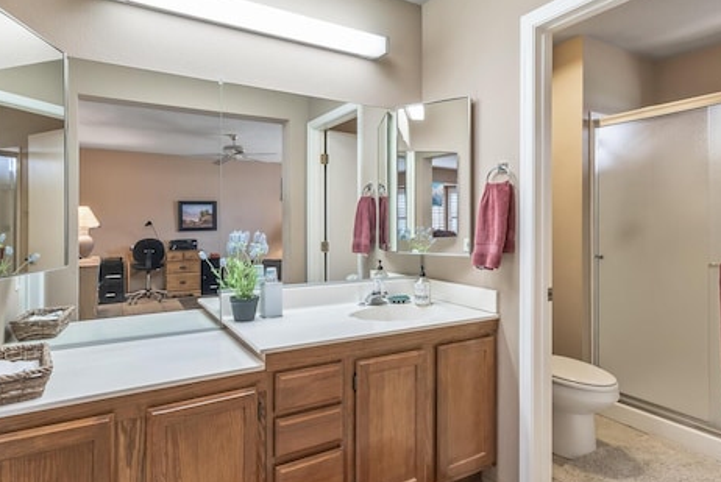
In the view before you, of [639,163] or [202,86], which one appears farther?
[639,163]

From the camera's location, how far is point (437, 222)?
2.30 m

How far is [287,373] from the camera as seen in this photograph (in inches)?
59.2

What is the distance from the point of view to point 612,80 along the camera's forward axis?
2810 mm

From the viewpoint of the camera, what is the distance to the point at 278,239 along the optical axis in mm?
2079

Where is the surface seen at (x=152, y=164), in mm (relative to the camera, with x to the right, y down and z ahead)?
(-832, -311, 1713)

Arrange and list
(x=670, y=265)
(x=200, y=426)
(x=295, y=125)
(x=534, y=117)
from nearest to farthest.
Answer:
(x=200, y=426) → (x=534, y=117) → (x=295, y=125) → (x=670, y=265)

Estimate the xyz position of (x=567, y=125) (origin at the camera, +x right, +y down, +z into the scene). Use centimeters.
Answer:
(142, -79, 278)

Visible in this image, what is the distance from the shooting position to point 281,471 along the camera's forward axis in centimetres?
149

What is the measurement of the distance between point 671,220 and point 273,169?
2417 millimetres

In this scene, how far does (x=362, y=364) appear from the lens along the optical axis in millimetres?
1646

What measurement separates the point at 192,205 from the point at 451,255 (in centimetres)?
130

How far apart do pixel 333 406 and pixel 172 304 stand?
2.82 feet

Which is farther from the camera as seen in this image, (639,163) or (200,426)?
(639,163)

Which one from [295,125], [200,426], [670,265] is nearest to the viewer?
[200,426]

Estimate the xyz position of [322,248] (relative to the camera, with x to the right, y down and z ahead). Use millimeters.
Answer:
(-196, 36, 2218)

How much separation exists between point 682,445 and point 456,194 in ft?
6.42

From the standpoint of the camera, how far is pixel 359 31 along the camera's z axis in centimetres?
214

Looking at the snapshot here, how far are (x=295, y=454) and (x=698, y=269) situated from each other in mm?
2473

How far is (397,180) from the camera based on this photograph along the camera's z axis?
2382 mm

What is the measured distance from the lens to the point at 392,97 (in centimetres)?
237

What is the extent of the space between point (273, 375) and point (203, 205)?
0.86 meters

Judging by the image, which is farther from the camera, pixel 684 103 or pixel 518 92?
pixel 684 103
